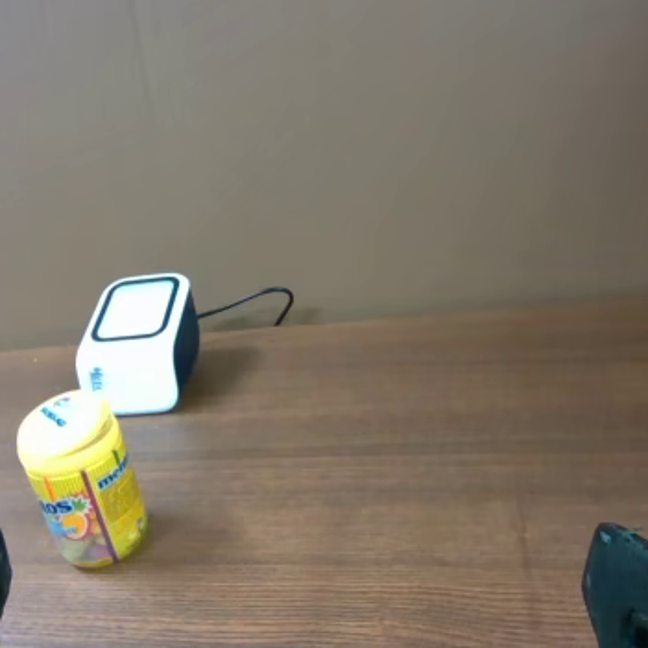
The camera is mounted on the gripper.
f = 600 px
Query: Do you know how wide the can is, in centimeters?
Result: around 5.3 cm
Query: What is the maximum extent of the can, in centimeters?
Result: around 10.4 cm
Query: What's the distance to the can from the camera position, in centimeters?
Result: around 32.6 cm
